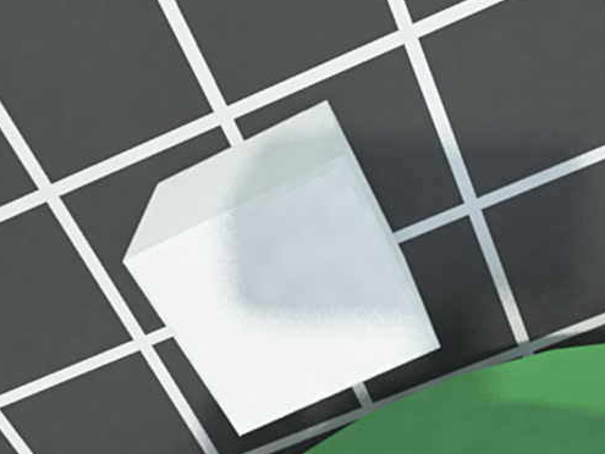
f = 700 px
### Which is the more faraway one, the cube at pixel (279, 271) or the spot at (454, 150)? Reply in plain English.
Comparing the cube at pixel (279, 271) with the spot at (454, 150), the object at greater depth is the spot at (454, 150).

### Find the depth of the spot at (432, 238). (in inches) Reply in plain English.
The spot at (432, 238) sits 6.8 inches from the camera.

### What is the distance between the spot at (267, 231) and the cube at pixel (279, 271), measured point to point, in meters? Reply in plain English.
The segment joining the spot at (267, 231) and the cube at pixel (279, 271) has a length of 0.008 meters.

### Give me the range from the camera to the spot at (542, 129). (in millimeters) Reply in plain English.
The z-distance from the camera to the spot at (542, 129) is 164 millimeters.

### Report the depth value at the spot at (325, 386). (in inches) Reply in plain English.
Relative to the camera, the spot at (325, 386) sits at a depth of 5.4 inches.

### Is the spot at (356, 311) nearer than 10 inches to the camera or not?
Yes

